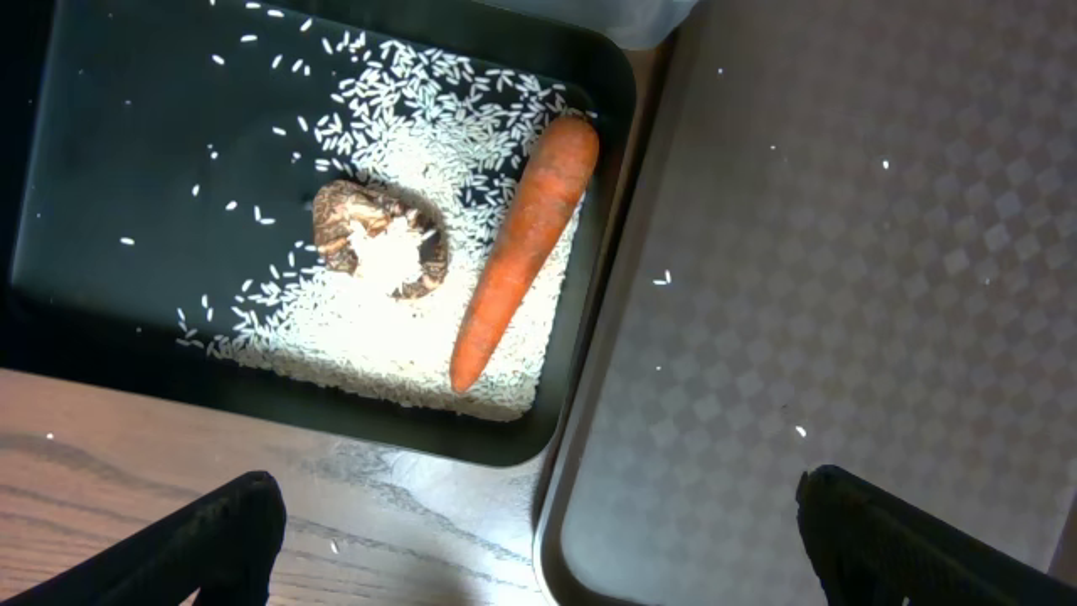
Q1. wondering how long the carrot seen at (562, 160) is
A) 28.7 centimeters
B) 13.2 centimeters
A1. B

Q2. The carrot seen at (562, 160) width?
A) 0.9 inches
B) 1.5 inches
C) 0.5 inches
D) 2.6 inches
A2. A

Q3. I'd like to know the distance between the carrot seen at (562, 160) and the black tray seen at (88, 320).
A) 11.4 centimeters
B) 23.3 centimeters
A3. B

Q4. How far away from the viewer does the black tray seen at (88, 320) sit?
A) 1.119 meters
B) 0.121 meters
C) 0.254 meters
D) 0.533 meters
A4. C

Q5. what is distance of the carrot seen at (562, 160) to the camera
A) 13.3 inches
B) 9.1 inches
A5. B

